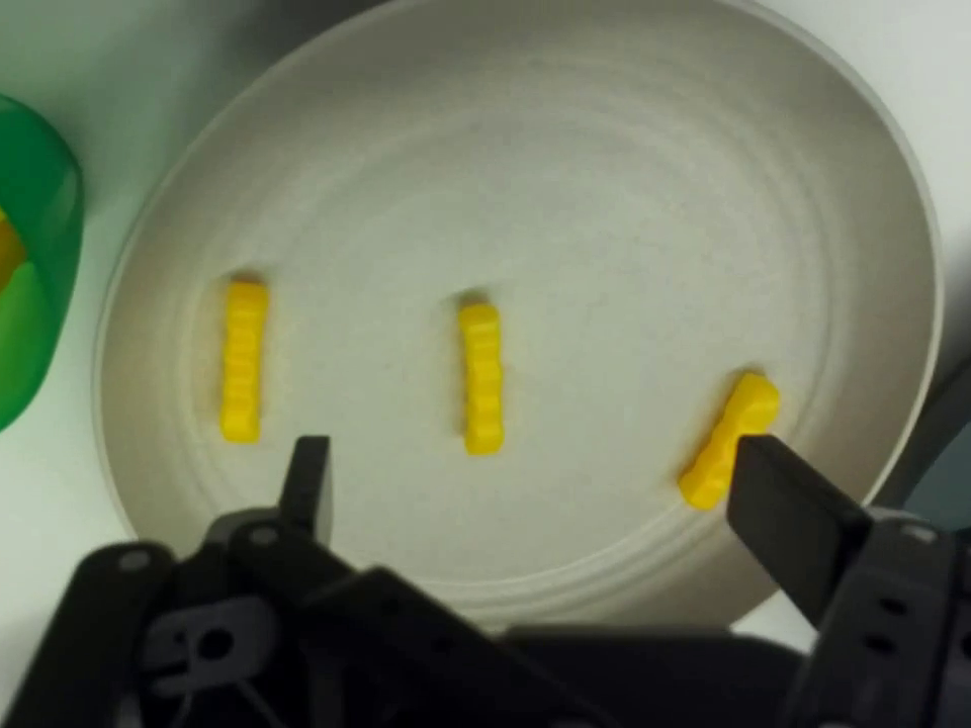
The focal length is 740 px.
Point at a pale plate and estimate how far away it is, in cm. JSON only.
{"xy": [612, 163], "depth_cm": 21.4}
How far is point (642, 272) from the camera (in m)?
0.23
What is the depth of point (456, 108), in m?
0.20
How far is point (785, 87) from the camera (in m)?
0.19
